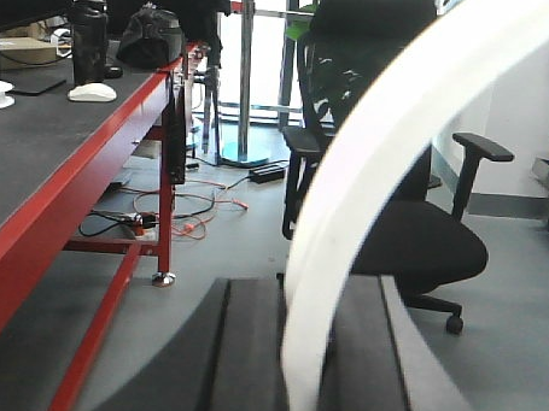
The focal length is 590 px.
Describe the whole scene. This is an indoor workspace with a grey floor, a long red-framed desk on the left and a black office chair with armrests on the right. A smooth, curved white object fills much of the foreground, rising from dark gripper fingers at the bottom toward the upper right. Orange and black cables lie on the floor, and bright windows are visible in the background.
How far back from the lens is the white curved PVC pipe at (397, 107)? 0.08 m
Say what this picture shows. A curved white object crosses the view in front of a black office chair, beside a red-framed desk with a dark top.
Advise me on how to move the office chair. Hold it by the backrest or an armrest and roll it slowly on its casters, keeping clear of the cables on the floor.
